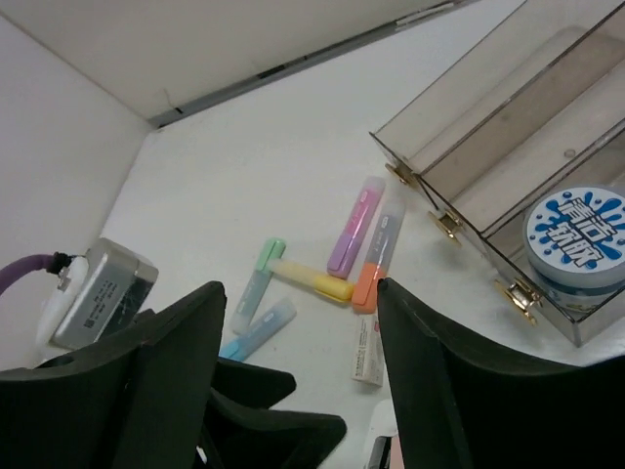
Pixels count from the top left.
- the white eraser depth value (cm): 31
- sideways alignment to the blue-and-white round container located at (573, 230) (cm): 16 right
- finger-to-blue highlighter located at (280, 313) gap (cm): 27
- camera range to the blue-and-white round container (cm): 23
